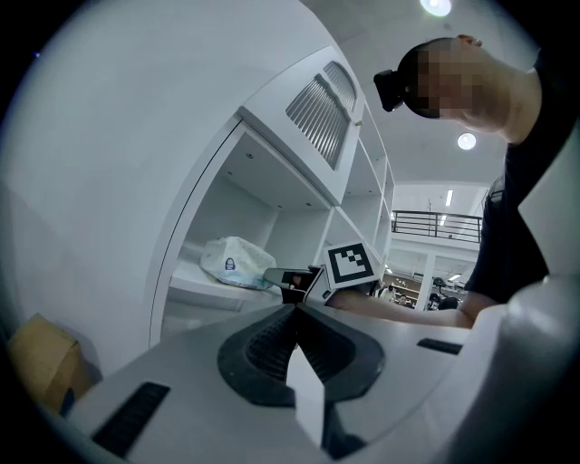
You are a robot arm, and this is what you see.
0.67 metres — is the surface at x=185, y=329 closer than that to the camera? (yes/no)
Yes.
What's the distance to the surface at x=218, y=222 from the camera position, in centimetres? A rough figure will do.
38 centimetres.
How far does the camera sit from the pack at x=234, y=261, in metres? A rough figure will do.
0.21 metres.
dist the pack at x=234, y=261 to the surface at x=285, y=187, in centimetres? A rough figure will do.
20 centimetres.
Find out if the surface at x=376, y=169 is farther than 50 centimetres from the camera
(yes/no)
Yes.
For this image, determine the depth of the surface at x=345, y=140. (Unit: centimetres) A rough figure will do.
33 centimetres.
